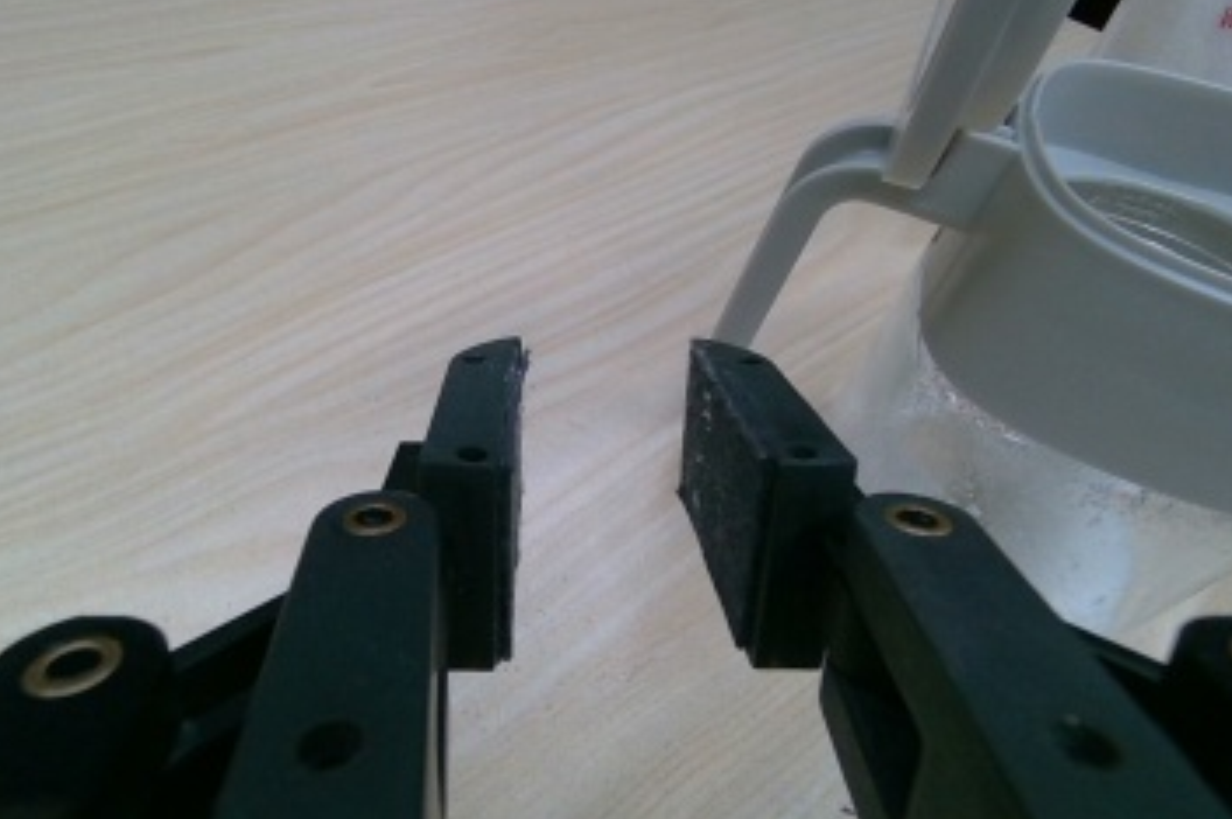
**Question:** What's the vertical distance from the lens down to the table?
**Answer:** It's 6.3 inches up.

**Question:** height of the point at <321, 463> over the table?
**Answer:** It's 0.0 inches up.

